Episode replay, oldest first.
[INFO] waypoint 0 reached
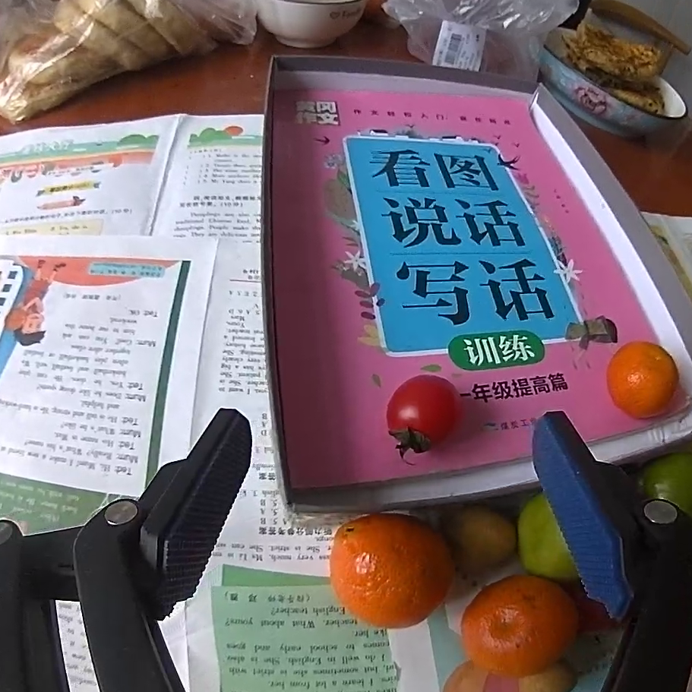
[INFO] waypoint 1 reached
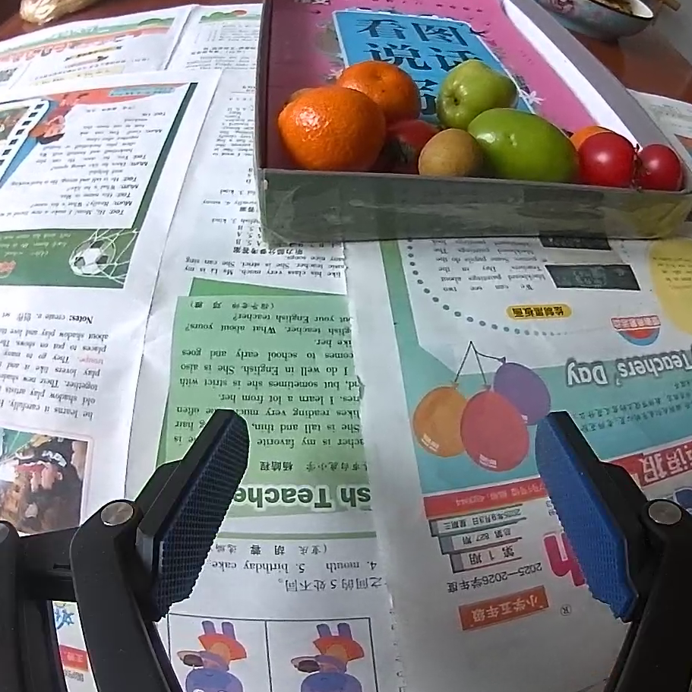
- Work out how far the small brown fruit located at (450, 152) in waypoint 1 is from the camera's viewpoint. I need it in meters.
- 0.175 metres.
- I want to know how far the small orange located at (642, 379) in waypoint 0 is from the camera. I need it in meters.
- 0.196 metres.
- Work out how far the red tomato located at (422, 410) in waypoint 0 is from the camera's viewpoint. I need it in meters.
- 0.169 metres.
